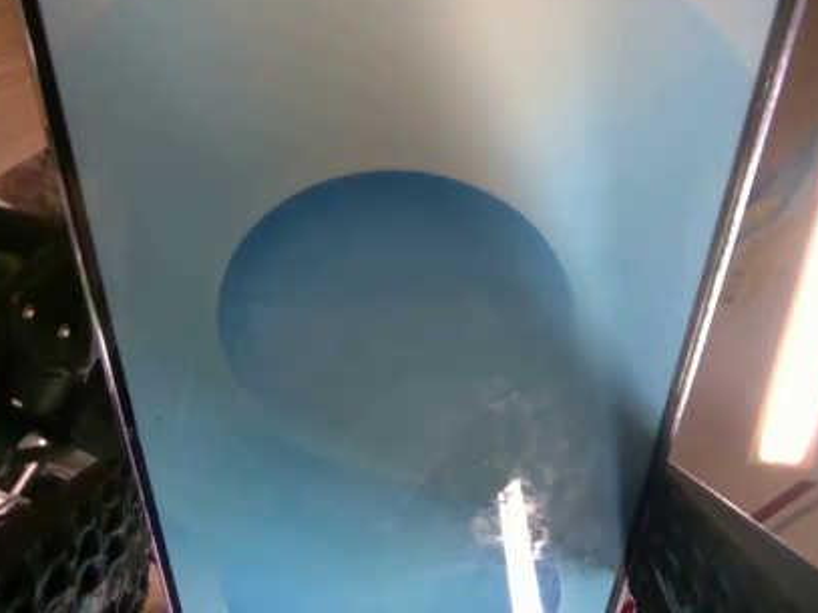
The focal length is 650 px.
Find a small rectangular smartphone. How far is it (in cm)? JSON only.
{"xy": [406, 97], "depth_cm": 6.5}
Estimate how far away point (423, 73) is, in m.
0.064
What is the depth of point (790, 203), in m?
1.861
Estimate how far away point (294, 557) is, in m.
0.093
